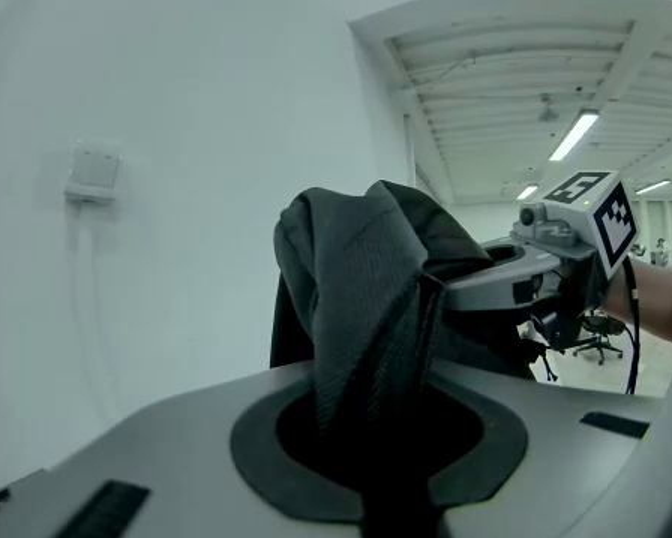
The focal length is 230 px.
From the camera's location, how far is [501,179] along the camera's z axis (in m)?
3.850

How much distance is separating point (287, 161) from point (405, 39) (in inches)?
60.56

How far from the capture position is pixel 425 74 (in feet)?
4.725

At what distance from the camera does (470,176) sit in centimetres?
388.4

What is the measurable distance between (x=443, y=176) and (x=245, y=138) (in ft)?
14.108

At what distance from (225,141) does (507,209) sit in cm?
618.1

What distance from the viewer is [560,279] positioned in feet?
0.423

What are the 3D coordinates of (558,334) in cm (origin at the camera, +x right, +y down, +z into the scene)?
(19.6, 6.6, 14.4)

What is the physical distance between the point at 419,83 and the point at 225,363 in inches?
94.26

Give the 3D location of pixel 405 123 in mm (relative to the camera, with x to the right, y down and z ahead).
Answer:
(645, -1413, 1858)

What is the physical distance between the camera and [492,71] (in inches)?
47.44

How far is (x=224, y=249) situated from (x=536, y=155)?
4354 millimetres

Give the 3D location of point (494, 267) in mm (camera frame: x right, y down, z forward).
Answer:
(128, 1, 157)

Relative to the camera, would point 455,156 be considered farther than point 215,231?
Yes

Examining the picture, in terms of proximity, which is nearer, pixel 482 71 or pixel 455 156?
pixel 482 71

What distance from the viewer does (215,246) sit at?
47.6 centimetres

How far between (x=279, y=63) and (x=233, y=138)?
0.350m

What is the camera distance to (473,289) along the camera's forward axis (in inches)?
5.83

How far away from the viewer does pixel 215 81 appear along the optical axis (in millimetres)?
410

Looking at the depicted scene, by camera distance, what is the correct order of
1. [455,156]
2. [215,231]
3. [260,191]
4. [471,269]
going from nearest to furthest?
[471,269]
[215,231]
[260,191]
[455,156]

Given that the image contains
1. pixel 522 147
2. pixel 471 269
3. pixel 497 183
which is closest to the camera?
pixel 471 269

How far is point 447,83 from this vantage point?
1498mm

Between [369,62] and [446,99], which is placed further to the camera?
[446,99]
